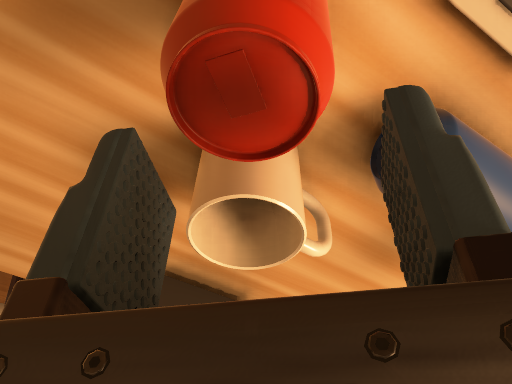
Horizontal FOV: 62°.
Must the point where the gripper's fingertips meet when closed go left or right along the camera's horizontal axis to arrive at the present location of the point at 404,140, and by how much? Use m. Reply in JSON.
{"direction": "right", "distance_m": 0.031}

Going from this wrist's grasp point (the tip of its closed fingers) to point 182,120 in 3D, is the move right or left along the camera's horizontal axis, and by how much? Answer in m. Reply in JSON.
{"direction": "left", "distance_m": 0.031}

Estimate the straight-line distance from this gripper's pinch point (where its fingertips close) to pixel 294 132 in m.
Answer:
0.036

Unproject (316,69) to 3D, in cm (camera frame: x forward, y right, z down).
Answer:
(14.5, 2.0, -4.1)

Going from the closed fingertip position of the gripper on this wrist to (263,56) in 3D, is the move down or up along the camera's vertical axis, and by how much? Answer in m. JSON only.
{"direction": "up", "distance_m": 0.034}

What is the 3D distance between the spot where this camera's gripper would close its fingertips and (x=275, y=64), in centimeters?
3.5

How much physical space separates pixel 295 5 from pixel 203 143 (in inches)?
2.36

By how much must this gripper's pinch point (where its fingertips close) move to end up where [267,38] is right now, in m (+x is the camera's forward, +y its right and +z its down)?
(0.007, 0.001, -0.039)

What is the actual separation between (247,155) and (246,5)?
0.056 meters

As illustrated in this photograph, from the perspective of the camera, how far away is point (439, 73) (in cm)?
27.5

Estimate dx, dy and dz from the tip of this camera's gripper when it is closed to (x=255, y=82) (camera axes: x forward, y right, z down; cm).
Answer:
(1.6, -0.3, -2.7)

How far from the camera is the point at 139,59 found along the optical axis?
0.273 m

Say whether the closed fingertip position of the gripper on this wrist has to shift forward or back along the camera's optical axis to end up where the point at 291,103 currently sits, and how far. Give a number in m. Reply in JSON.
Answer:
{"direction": "forward", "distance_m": 0.022}

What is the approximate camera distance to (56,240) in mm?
96

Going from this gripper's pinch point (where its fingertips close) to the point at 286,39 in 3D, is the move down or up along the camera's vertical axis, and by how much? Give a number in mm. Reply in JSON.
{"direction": "up", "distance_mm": 38}

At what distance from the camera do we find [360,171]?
0.339 m

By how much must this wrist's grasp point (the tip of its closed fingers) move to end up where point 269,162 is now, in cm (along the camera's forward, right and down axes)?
(13.7, 0.5, -0.8)

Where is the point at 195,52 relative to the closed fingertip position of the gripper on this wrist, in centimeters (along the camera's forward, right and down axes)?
(1.1, -2.3, -3.6)

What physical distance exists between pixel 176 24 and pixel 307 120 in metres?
0.057

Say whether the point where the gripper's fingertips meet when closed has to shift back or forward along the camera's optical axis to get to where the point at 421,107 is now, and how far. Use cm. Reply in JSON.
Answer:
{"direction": "back", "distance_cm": 2.8}
